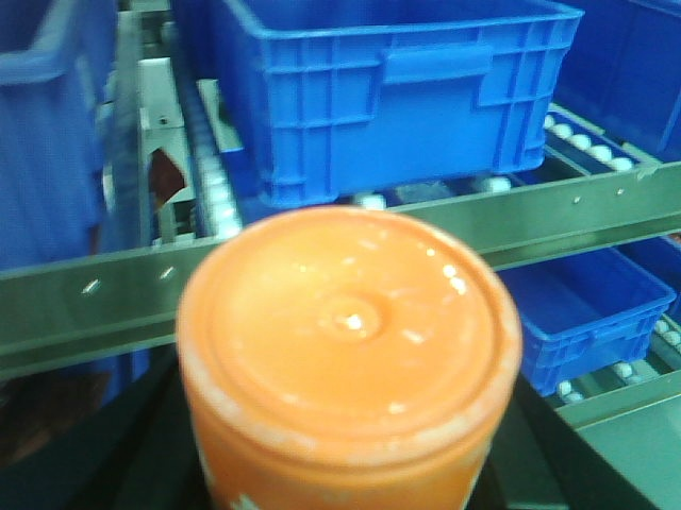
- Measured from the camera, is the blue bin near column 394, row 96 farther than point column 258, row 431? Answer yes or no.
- Yes.
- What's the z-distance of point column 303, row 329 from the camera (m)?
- 0.081m from the camera.
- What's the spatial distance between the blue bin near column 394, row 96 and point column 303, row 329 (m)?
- Just about 0.455m.
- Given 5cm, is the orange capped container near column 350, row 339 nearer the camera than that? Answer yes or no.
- No.
